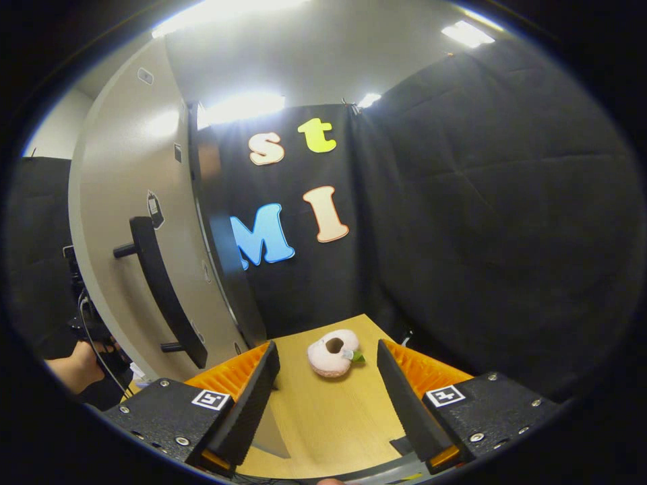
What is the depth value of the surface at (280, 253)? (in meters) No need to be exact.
0.94 m

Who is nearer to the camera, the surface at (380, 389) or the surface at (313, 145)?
the surface at (380, 389)

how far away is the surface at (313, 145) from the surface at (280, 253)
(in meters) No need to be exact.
0.68 m

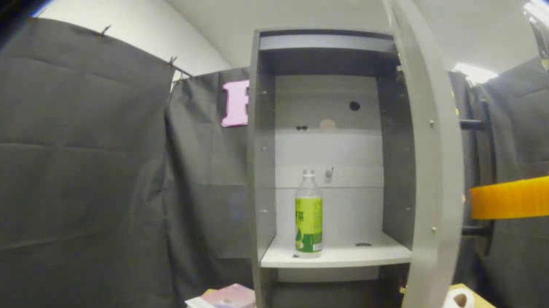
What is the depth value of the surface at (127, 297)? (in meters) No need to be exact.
0.76 m

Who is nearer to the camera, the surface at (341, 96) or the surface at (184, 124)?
the surface at (341, 96)

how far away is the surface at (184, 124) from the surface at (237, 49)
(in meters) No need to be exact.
2.09 m

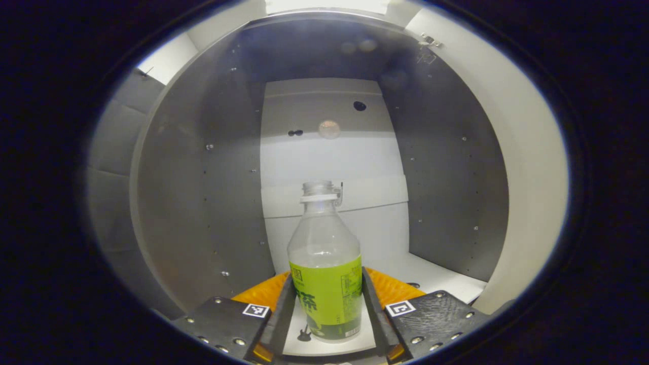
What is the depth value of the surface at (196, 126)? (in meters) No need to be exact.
0.13 m

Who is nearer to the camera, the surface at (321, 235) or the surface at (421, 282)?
the surface at (321, 235)

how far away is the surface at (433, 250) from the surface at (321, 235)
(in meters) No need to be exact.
0.33 m

